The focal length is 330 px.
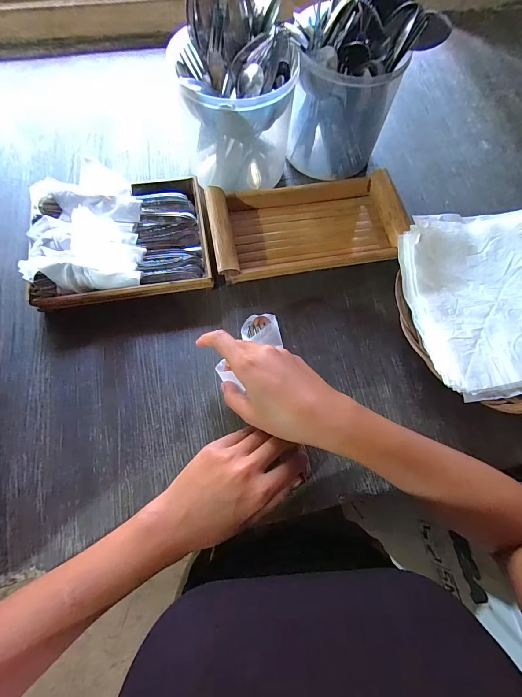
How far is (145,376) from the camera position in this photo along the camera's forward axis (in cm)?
36.7

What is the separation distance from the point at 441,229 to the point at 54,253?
447 mm

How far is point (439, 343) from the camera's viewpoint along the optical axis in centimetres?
35.4

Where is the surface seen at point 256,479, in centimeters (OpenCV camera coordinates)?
(-0.4, 10.7, 26.8)

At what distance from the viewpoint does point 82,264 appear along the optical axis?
0.367m

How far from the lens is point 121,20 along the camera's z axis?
572mm

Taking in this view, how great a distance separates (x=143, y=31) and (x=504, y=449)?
0.865 m

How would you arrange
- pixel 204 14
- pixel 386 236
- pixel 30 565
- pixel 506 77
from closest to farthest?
pixel 30 565, pixel 204 14, pixel 386 236, pixel 506 77

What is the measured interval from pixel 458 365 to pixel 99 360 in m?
0.392

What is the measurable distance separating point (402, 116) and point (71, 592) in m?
0.732

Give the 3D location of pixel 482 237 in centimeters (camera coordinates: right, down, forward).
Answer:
(26.9, -13.5, 39.9)

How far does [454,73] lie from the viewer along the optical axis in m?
0.581

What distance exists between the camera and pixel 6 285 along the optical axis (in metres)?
0.401

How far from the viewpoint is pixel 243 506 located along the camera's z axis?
0.263 meters

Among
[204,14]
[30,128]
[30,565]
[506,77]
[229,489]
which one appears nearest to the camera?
[229,489]

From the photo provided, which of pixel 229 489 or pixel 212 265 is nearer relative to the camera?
pixel 229 489

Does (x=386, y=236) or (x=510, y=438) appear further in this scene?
(x=386, y=236)

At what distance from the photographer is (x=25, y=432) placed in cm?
34.0

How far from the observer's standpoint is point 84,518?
0.317 metres

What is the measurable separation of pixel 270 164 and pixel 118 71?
0.337 metres

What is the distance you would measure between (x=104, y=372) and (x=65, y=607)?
209mm

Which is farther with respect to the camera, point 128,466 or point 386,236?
point 386,236

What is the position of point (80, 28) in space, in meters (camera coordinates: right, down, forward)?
(-0.310, -0.548, 0.561)
